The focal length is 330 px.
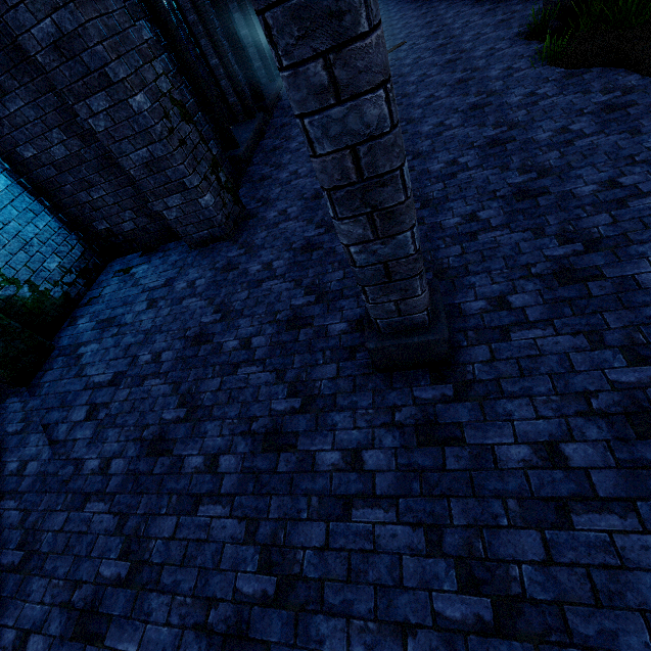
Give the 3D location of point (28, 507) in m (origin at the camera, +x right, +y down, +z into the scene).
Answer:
(-3.48, 2.13, 3.83)

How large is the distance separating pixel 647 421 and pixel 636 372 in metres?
0.40

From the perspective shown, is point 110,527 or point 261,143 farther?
point 261,143

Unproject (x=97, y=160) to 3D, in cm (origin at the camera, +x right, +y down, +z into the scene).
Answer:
(-399, -288, 572)

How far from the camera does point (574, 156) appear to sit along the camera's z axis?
14.0 ft

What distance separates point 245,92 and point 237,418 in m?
8.82

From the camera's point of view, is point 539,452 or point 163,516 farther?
point 163,516

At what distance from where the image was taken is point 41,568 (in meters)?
3.28

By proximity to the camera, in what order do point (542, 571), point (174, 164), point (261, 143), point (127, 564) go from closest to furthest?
point (542, 571) < point (127, 564) < point (174, 164) < point (261, 143)

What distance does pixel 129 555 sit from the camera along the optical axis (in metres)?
3.04

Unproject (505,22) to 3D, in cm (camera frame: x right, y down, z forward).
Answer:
(451, -760, 819)

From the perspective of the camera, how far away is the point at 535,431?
252cm

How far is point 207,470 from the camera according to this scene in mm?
3304

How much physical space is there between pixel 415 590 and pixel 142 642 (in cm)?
219

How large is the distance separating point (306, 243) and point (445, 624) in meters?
4.60

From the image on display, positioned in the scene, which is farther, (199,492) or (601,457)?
(199,492)

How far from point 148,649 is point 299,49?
406 cm

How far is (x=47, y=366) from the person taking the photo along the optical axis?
5682 millimetres

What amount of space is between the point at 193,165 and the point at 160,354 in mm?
3113

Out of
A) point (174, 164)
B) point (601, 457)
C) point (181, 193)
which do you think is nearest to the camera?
point (601, 457)

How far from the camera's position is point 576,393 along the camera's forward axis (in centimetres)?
258

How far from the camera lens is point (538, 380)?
8.99 feet

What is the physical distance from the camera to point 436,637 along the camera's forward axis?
6.65 feet
